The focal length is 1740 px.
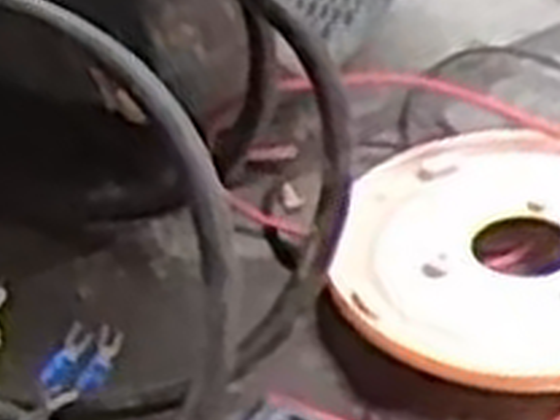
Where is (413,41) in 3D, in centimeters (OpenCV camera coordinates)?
(5.7, -7.2, 75.9)

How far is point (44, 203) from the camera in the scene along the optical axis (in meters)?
0.682

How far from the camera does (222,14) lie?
604 mm

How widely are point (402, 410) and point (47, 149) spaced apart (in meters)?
0.186

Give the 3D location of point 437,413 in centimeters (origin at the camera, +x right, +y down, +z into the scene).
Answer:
(5.4, 7.0, 60.4)

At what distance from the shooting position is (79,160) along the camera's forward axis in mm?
688

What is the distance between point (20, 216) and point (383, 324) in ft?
0.509

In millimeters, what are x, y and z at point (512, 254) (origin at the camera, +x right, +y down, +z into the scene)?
(85, 16, 653)

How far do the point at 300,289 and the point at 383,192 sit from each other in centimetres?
12.3

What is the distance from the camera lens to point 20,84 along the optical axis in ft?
2.298

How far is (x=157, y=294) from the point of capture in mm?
658

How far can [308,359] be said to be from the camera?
2.073 ft

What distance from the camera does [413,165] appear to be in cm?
69.5

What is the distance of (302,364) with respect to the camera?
2.068 feet

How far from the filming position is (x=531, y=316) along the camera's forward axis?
614 mm
